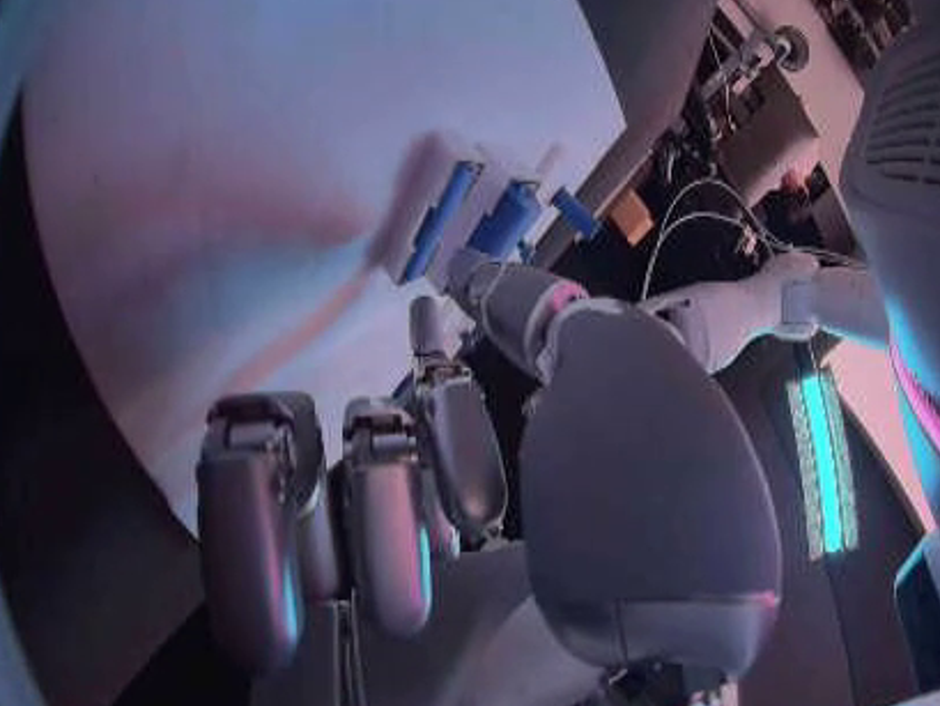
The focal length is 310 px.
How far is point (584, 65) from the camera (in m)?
0.130
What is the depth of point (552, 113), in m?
0.148
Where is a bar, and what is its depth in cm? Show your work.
Pixel: (442, 224)
Edge pixels: (406, 281), (470, 162)
Size in pixels = sqrt((470 - 406)^2 + (281 - 162)^2) = 135 px
Real size: about 4.9 cm
Depth = focal length * real size / size in pixels = 310 * 4.9 / 135 = 11.3 cm
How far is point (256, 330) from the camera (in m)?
0.086
